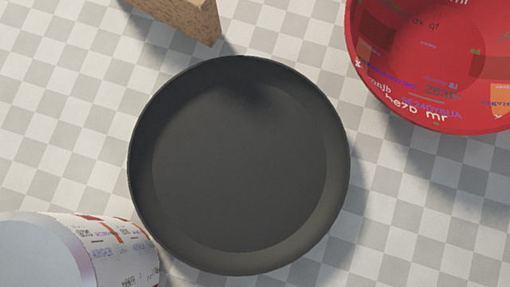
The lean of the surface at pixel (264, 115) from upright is 90 degrees.
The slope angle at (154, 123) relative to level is 34 degrees.
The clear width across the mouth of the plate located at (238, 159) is 14.6 cm.
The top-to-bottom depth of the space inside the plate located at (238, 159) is 1.3 cm.
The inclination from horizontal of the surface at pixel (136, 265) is 90 degrees.
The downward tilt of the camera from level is 78 degrees.
